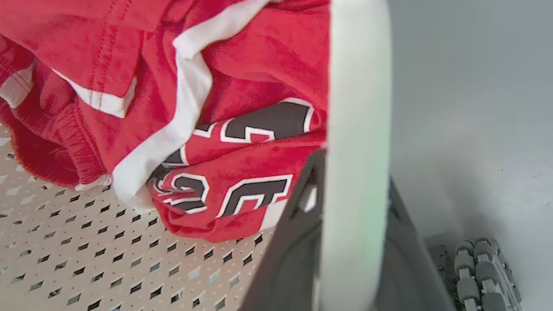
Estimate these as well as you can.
The spot at pixel <95, 66> appears at a camera distance of 22.7 centimeters.
The spot at pixel <289, 4> has a depth from the camera of 20.2 centimeters.
The real-world distance between the spot at pixel <125, 62> and the spot at pixel <198, 32> is approximately 5.1 centimeters.
Judging by eye, the spot at pixel <46, 33> is 21.3 centimeters from the camera.
The depth of the spot at pixel <198, 32> is 20.4 centimeters.
The spot at pixel <125, 62> lies at roughly 22.8 centimeters from the camera.
The z-distance from the camera to the spot at pixel <258, 56> is 21.0 centimeters.
In the real scene, the spot at pixel <46, 33> and the spot at pixel <95, 66> are separated by 2.7 centimeters, point to point.
